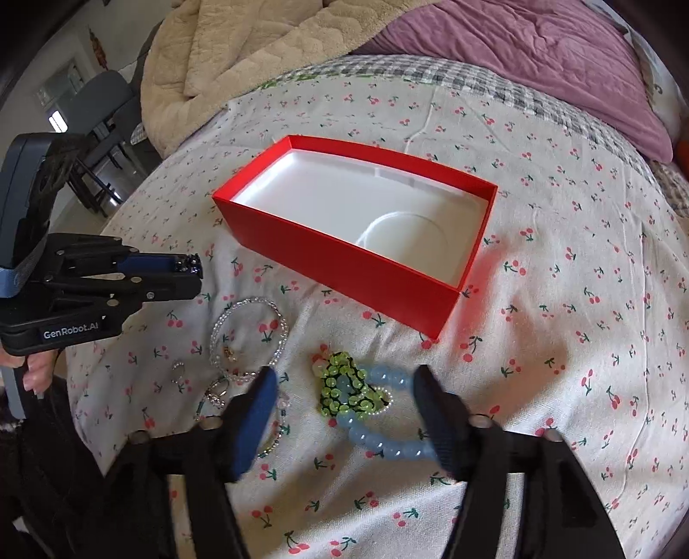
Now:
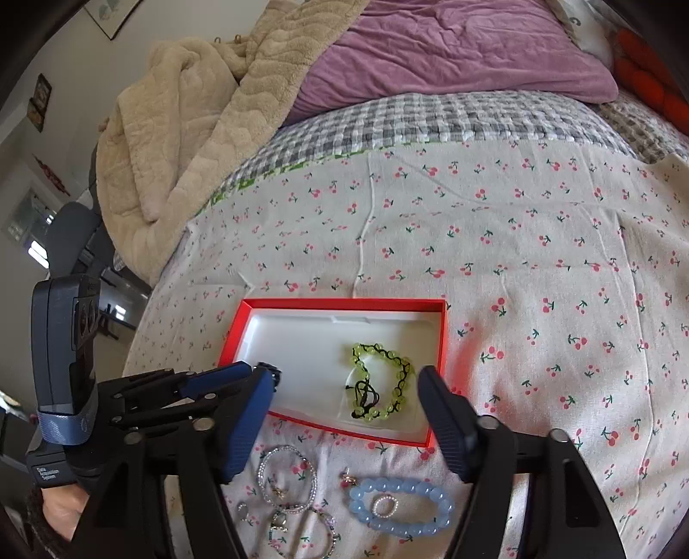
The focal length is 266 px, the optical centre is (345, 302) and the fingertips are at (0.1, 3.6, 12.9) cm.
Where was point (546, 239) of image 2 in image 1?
[578, 206]
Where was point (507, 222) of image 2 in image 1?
[548, 177]
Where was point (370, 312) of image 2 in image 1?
[418, 176]
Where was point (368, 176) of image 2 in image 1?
[429, 103]
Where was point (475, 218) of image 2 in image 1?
[520, 163]
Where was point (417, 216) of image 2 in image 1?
[466, 144]
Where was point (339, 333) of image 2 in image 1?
[376, 190]
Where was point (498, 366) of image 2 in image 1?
[519, 280]
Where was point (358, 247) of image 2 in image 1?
[405, 144]
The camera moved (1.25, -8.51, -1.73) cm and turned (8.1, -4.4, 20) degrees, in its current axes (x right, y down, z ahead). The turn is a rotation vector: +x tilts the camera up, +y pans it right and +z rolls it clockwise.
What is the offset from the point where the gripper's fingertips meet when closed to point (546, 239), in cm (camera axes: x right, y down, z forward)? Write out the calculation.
In image 1: (578, 206)
Lens distortion: too large to triangulate
Estimated depth: about 18.8 cm
Right of the camera: about 18.4 cm
Down from the camera: about -5.8 cm
Offset = (right, down, depth) - fingertips = (18.4, -5.8, 18.8) - (0.1, 3.6, 12.9) = (18.3, -9.4, 5.9) cm
Between the fingers? no
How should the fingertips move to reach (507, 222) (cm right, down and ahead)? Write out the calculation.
In image 1: (548, 177)
Lens distortion: too large to triangulate
Estimated depth: about 20.6 cm
Right of the camera: about 15.1 cm
Down from the camera: about -7.5 cm
Offset = (right, down, depth) - fingertips = (15.1, -7.5, 20.6) - (0.1, 3.6, 12.9) = (15.0, -11.1, 7.7) cm
Between the fingers? no
